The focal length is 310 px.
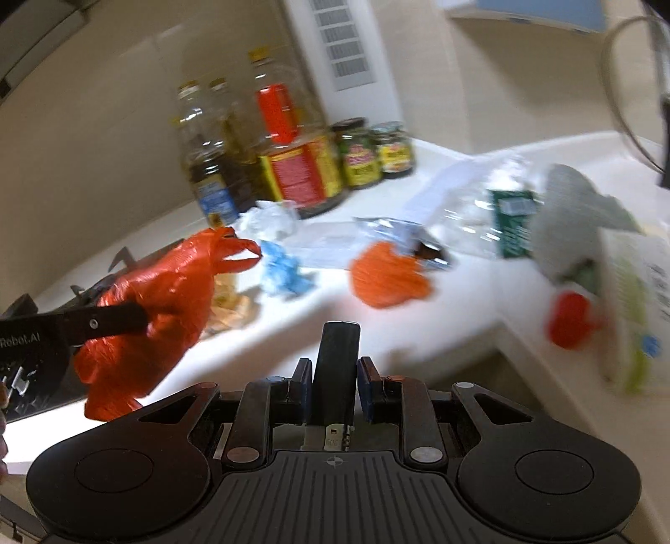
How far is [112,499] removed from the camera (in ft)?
0.117

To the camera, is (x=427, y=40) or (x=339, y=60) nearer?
(x=427, y=40)

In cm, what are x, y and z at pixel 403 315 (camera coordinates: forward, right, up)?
(27.3, 6.2, -2.3)

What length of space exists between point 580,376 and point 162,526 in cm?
24.3

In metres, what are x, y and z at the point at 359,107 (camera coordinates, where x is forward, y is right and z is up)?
(0.529, 0.049, 0.348)

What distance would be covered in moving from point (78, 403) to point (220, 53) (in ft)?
2.327

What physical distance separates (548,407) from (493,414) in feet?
0.568

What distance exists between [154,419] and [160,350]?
0.126 metres

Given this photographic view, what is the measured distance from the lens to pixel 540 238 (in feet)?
0.831

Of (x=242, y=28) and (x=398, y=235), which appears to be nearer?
(x=398, y=235)

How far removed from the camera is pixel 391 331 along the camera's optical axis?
0.860 ft

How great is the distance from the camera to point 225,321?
0.313m

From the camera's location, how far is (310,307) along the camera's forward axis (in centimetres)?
32.2

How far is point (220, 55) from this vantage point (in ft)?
1.690

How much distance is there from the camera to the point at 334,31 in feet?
1.424

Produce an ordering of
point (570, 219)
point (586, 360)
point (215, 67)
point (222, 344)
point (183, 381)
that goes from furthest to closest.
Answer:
point (215, 67)
point (222, 344)
point (183, 381)
point (570, 219)
point (586, 360)

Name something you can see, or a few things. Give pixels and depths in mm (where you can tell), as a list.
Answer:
- flat black bar (337, 347): 141 mm
- orange mesh ball (387, 276)
- red cap (570, 319): 179 mm
- carton (640, 301)
- white counter (292, 322): 311 mm
- crushed green-label bottle (510, 218): 291 mm

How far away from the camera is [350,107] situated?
52.7cm
